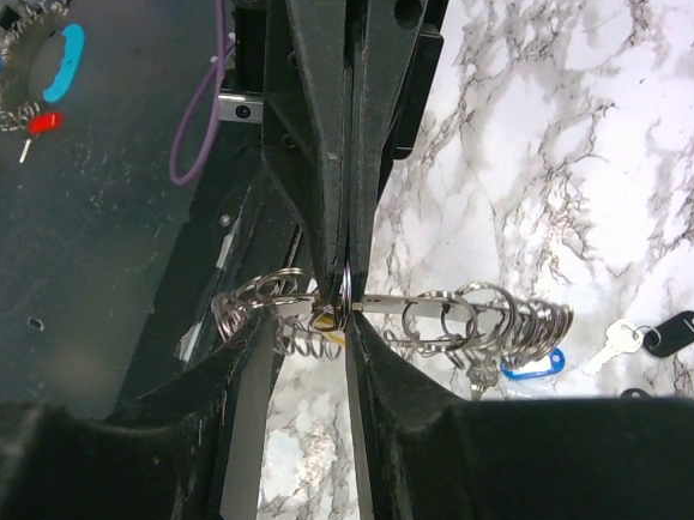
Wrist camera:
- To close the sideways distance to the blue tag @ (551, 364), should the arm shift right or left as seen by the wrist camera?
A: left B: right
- B
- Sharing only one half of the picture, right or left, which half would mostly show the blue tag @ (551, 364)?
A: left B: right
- B
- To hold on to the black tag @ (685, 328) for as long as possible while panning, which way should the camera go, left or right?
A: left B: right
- B
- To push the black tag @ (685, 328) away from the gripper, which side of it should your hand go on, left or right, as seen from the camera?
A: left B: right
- A
